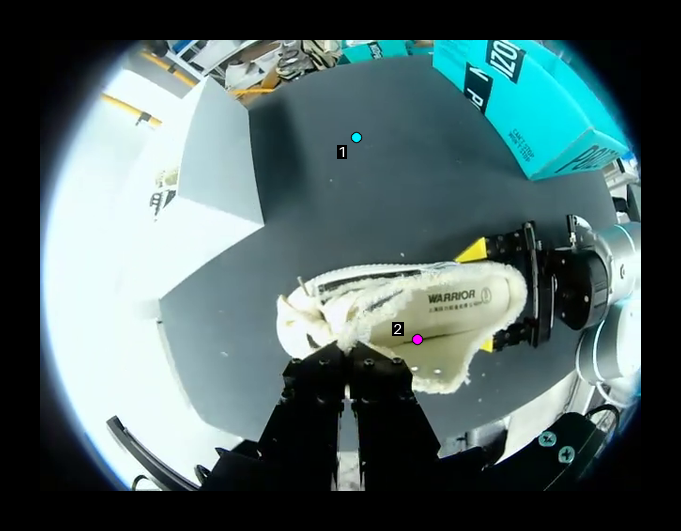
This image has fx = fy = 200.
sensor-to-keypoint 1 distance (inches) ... 8.9
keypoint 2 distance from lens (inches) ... 7.3
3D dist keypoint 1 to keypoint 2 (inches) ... 10.3
